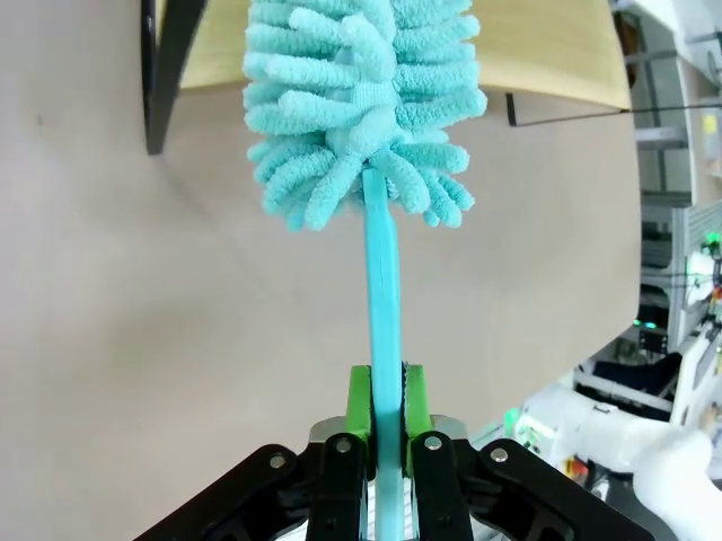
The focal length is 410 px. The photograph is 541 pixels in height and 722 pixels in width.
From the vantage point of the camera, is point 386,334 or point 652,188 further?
point 652,188

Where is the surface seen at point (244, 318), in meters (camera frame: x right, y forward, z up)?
(-0.099, 0.333, -0.035)

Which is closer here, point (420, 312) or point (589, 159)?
point (420, 312)

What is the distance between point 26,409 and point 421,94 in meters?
0.363

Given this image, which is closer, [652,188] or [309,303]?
[309,303]

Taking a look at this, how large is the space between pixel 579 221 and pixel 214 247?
0.508 metres

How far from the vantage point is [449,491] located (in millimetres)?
81

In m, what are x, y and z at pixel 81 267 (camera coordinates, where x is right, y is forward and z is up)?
(-0.214, 0.262, 0.007)

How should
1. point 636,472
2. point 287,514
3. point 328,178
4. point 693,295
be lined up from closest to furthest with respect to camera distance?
point 287,514, point 328,178, point 636,472, point 693,295

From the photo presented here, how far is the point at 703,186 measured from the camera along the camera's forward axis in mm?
1203

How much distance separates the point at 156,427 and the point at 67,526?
0.521ft

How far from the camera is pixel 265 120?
0.387 feet

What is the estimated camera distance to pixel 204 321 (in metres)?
0.317

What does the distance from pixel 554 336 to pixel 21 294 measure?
637 mm

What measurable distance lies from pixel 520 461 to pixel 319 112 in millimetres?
109

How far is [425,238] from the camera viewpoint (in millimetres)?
413

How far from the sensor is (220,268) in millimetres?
318

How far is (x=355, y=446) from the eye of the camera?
0.103m

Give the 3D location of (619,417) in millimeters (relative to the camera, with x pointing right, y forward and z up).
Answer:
(477, 619, -260)

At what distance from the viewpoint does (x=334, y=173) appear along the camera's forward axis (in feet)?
0.394

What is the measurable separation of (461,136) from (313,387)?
0.996 feet

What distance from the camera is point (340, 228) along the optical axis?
1.197 ft

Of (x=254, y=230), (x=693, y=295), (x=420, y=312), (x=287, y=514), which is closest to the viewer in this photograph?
(x=287, y=514)
